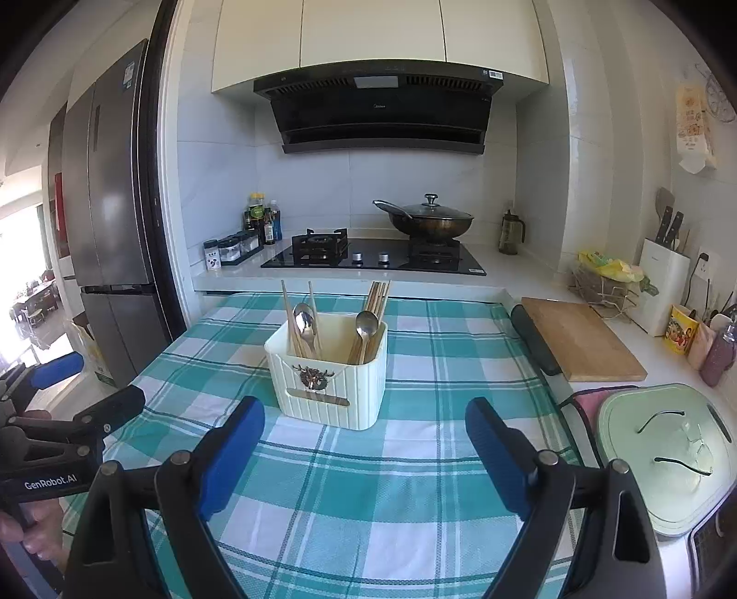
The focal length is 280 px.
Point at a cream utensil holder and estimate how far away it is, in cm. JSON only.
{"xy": [331, 391], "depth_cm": 37.1}
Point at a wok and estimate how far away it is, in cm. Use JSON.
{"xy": [431, 221], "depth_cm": 86.1}
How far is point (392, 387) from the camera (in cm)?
48.5
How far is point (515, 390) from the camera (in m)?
0.451
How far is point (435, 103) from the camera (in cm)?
83.4
